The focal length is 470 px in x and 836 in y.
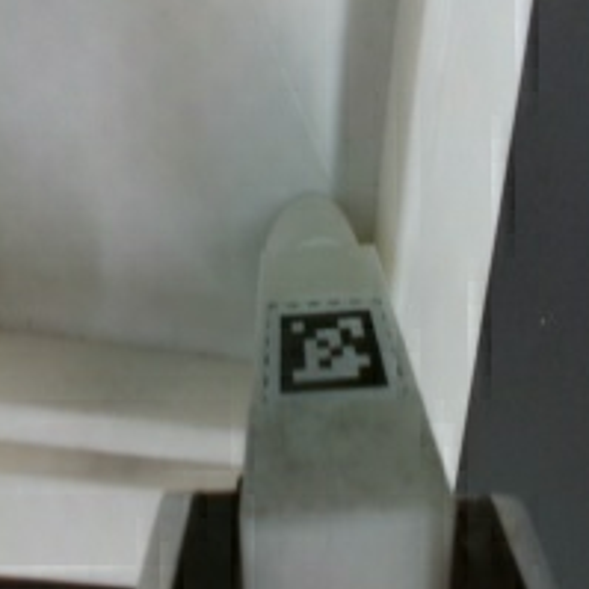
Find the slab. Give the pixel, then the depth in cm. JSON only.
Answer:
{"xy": [149, 247], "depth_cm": 14.8}

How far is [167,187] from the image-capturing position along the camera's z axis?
0.475ft

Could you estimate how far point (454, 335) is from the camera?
13.2 centimetres

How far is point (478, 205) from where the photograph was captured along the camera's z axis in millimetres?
124

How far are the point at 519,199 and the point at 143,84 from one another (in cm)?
12.2

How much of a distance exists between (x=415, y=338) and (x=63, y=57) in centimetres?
11.0

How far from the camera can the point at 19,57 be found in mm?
134

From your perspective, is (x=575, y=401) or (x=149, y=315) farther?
(x=575, y=401)

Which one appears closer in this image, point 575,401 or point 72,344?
point 72,344

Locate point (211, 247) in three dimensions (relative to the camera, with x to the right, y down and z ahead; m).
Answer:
(-0.026, -0.009, 0.150)

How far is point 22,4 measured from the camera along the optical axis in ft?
0.432

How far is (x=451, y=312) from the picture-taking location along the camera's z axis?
0.130m

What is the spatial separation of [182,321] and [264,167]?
1.56 inches

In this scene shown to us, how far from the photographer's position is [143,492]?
13.8cm

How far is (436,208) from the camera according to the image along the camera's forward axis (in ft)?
0.408

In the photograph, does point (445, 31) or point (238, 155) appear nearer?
point (445, 31)

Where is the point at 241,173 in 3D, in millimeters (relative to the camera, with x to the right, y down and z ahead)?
(-17, -21, 145)
